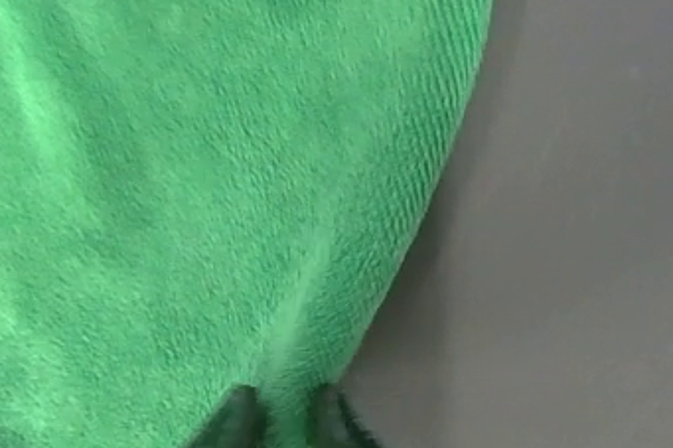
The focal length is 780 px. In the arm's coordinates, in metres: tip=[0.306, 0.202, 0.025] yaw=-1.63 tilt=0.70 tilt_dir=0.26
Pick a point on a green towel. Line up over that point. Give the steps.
Green towel: pixel (66, 113)
Going straight down, the gripper lands at: (288, 401)
Offset right in the picture ≈ -0.046 m
Offset up in the picture ≈ 0.054 m
Picture right, in the arm's axes = (cos(yaw), sin(yaw)) = (cos(-1.63), sin(-1.63)) = (-0.059, -0.998)
Picture up, in the arm's axes = (-sin(yaw), cos(yaw)) = (0.998, -0.059)
Move = offset right * picture right + offset up * picture up = -0.046 * (-0.059, -0.998) + 0.054 * (0.998, -0.059) = (0.057, 0.043) m
Goal = tip + move = (0.306, 0.202) + (0.057, 0.043) = (0.363, 0.245) m
Length of the move = sqrt(0.057^2 + 0.043^2) = 0.071 m
Lined up already (within 0.02 m)? 0.071 >= 0.02, so no
